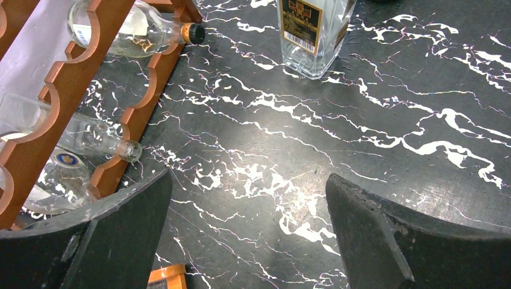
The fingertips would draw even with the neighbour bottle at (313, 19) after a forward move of 0.184 m.
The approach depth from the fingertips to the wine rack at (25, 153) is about 0.083 m.
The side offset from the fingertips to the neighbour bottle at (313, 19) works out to 0.065 m to the right.
